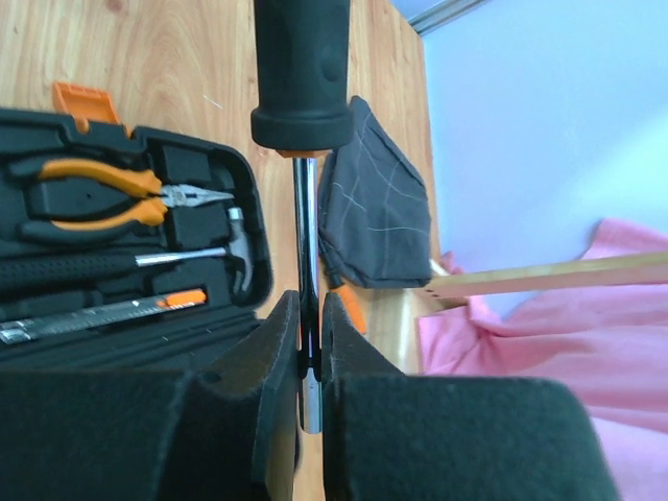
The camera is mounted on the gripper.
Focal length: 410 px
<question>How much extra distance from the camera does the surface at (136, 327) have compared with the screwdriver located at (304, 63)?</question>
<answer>18.6 centimetres</answer>
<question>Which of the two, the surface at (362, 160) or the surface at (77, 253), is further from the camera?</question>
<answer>the surface at (362, 160)</answer>
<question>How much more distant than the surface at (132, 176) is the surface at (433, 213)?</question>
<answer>47.5 centimetres</answer>
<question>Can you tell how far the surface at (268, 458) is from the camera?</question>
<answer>6.0 centimetres</answer>
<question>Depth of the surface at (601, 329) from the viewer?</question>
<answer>47.9 centimetres</answer>
